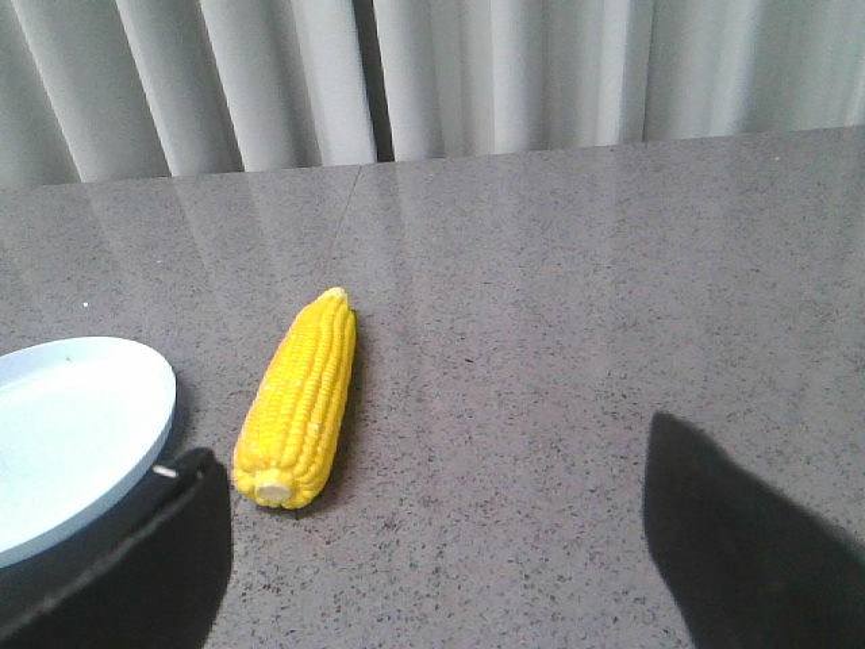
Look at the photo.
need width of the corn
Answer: 49 millimetres
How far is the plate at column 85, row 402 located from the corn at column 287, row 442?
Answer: 186 millimetres
